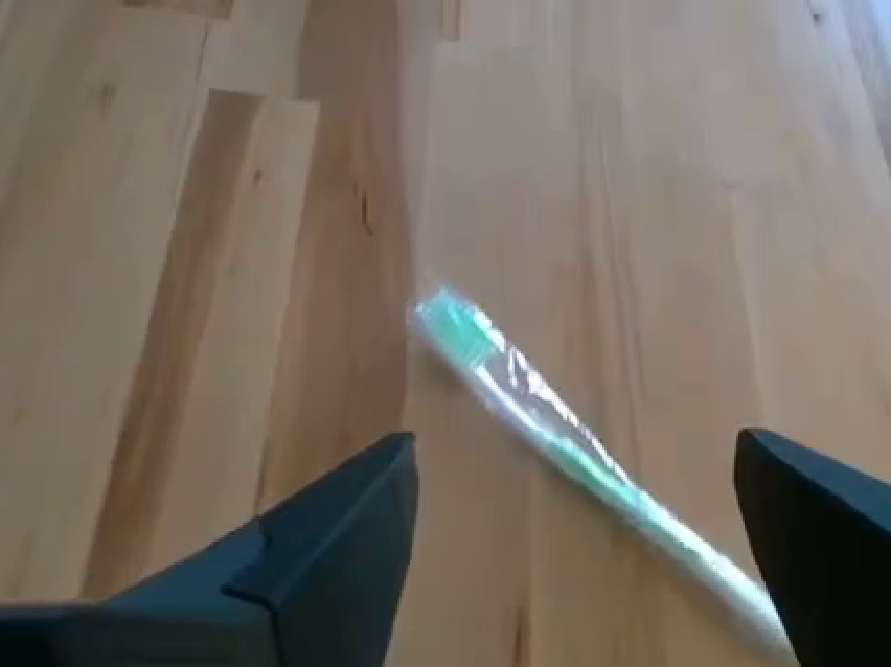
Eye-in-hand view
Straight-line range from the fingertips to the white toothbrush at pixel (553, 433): 13.1 cm.
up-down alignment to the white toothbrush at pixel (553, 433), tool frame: 6.0 cm down.
